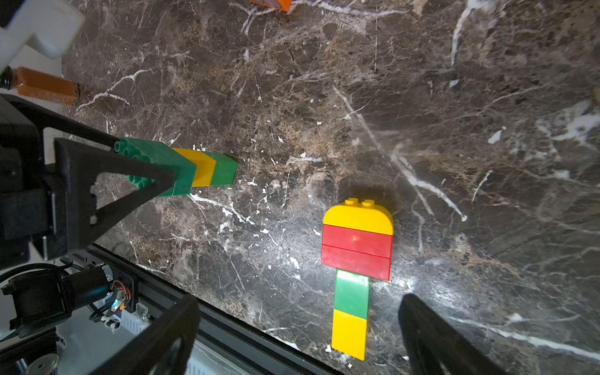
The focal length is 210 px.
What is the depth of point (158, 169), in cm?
17.6
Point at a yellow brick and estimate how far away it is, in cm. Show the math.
Location: (348, 336)
Edges: (347, 354), (350, 314)
Size in the image = sqrt((350 - 347)^2 + (354 - 314)^2) = 40 px
Actual size ≈ 3.8 cm
Depth = focal length * actual size / size in the image = 210 * 3.8 / 40 = 19.9 cm
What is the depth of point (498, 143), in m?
0.173
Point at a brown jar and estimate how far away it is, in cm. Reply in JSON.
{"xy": [63, 90], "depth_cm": 46.2}
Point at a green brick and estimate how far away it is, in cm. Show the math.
Location: (351, 300)
Edges: (350, 314), (353, 273)
Size in the image = sqrt((353 - 350)^2 + (314 - 273)^2) = 41 px
Actual size ≈ 3.7 cm
Depth = focal length * actual size / size in the image = 210 * 3.7 / 41 = 19.0 cm
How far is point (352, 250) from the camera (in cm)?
19.6
